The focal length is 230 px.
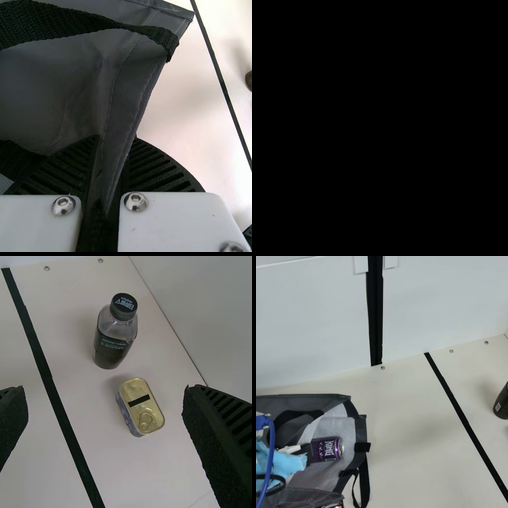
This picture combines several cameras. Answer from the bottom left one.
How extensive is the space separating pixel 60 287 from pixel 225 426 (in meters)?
0.530

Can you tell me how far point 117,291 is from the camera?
1.826 ft

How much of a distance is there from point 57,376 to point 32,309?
0.543 ft

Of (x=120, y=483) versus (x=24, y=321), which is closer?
(x=120, y=483)

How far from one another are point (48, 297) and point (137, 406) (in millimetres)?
317

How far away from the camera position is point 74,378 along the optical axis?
442mm

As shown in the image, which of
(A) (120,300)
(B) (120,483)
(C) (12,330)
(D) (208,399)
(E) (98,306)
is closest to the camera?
(D) (208,399)

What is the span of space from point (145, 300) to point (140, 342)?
12.6cm

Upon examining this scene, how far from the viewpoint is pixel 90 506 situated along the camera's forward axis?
0.364m

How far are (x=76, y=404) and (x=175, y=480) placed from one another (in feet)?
0.743

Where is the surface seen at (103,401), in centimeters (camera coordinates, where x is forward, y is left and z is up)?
(43.8, 4.4, -3.7)

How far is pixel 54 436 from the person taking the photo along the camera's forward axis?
0.392m

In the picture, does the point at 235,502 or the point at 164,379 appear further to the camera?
the point at 164,379

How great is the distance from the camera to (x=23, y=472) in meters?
0.360

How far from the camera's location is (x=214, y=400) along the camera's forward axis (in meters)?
0.097

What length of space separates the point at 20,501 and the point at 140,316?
43.9 centimetres

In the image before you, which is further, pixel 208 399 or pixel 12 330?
pixel 12 330

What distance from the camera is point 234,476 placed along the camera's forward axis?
6.6 centimetres

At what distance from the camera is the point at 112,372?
0.467 metres

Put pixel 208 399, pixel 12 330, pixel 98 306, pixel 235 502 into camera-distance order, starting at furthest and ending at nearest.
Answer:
pixel 98 306 > pixel 12 330 > pixel 208 399 > pixel 235 502

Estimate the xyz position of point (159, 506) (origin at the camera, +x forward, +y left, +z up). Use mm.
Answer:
(389, -57, -212)

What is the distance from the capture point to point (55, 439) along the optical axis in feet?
1.282

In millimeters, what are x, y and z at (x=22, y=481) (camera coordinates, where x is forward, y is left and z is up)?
(355, 162, -156)
